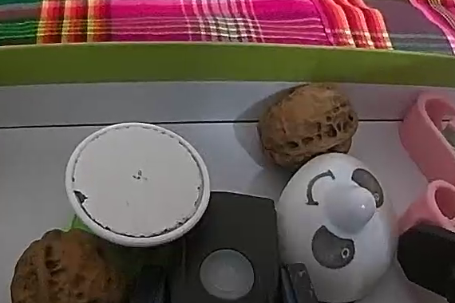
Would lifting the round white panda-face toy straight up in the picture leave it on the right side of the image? Yes.
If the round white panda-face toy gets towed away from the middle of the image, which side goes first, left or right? Right.
